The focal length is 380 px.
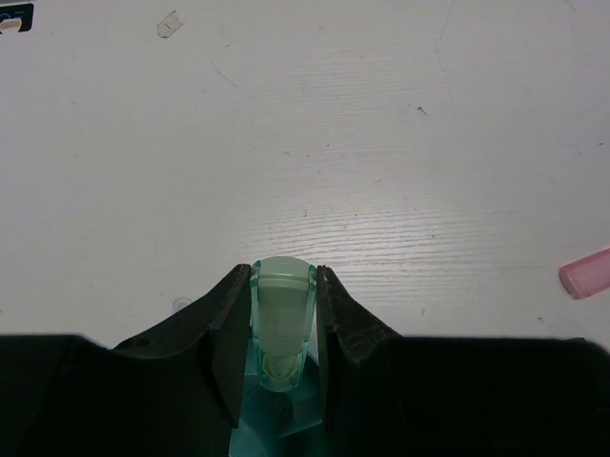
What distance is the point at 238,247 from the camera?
0.329 meters

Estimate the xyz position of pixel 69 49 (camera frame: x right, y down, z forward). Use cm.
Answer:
(-24.1, -19.3, 39.0)

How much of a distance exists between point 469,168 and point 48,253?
1.277 ft

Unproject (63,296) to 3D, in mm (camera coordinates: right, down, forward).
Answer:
(-213, 58, 336)

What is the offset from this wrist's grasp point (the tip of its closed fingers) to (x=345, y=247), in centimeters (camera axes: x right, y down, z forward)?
(4.6, -0.4, 16.9)

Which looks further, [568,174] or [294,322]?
[568,174]

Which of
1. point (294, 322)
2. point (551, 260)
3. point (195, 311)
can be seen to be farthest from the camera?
point (551, 260)

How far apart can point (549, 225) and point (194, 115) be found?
328mm

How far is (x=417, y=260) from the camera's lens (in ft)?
1.018

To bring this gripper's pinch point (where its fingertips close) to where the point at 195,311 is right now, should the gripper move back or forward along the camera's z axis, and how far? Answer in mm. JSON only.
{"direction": "back", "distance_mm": 53}

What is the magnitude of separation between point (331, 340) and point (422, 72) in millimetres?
333

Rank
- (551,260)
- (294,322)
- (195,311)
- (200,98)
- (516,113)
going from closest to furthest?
(195,311)
(294,322)
(551,260)
(516,113)
(200,98)

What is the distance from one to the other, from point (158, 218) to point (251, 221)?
0.284 ft

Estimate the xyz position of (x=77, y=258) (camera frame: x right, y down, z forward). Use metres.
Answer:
(-0.203, 0.024, 0.342)

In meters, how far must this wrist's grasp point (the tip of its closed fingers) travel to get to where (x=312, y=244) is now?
0.174

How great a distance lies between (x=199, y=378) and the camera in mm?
67

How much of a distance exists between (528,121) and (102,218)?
0.394m

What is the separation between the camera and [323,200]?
0.329m

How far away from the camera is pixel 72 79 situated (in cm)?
38.2

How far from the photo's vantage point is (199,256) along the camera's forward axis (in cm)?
33.1

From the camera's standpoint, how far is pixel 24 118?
37.8 cm

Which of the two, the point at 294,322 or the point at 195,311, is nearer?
the point at 195,311

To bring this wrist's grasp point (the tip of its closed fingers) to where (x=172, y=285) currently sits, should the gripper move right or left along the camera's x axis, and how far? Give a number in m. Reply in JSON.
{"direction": "left", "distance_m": 0.105}

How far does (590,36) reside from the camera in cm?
33.3

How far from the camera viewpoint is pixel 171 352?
2.58 inches

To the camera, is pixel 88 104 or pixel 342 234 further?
pixel 88 104

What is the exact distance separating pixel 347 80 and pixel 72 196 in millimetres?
283
